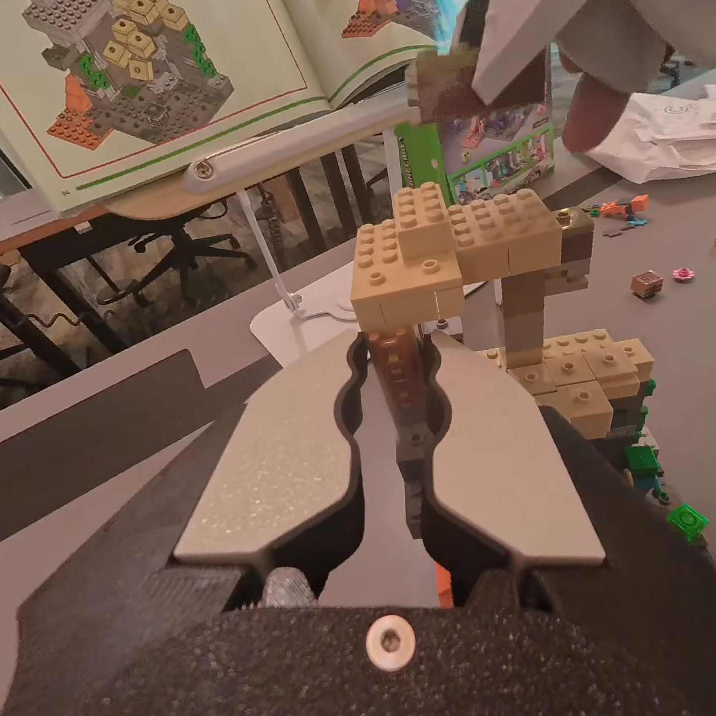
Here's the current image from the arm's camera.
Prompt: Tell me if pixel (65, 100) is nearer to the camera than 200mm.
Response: No

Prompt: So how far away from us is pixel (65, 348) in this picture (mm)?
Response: 2180mm

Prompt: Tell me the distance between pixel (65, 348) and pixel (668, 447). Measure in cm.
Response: 254.1cm

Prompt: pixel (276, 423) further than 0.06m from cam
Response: Yes

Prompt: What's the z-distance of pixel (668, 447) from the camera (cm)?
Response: 21.8cm

